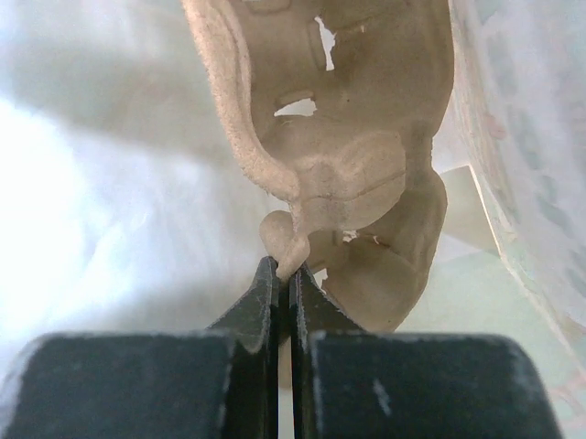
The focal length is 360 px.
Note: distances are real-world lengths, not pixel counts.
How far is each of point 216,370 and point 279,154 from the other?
0.095m

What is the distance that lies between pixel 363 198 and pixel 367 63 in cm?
6.1

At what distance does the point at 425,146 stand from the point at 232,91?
89 millimetres

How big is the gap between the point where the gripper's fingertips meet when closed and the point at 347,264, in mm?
45

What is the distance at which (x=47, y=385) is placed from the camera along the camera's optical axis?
0.032 m

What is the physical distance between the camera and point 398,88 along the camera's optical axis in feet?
0.482

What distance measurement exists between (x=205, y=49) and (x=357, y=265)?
4.94 inches

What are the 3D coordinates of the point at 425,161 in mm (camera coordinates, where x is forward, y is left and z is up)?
(151, -57, 25)

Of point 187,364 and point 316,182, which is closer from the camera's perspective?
point 187,364

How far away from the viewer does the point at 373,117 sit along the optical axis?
0.484 ft

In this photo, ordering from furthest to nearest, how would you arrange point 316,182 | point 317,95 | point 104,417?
point 317,95 > point 316,182 > point 104,417

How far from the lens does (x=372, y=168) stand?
0.414 ft

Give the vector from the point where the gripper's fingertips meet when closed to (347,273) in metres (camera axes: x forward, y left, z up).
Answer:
(0.032, -0.030, -0.006)

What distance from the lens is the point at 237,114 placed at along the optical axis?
96 millimetres

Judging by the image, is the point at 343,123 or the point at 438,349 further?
the point at 343,123

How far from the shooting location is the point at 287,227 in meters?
0.136

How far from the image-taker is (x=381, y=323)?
17.6 cm

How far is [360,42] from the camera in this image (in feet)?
0.477

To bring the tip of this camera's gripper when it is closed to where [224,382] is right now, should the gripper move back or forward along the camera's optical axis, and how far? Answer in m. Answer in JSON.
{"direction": "back", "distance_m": 0.116}

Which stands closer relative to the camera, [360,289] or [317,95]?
[317,95]

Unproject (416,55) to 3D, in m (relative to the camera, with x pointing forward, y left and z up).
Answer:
(0.140, -0.049, 0.065)

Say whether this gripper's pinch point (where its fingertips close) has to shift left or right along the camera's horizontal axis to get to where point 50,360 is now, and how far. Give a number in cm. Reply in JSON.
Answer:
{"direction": "left", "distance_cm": 2.1}

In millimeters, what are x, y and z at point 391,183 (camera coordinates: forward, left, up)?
(134, -37, 14)

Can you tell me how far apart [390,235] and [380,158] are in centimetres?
6.0

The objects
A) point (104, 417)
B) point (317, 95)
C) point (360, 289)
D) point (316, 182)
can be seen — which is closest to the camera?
point (104, 417)

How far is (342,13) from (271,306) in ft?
0.375

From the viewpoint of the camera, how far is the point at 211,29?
8.9 cm
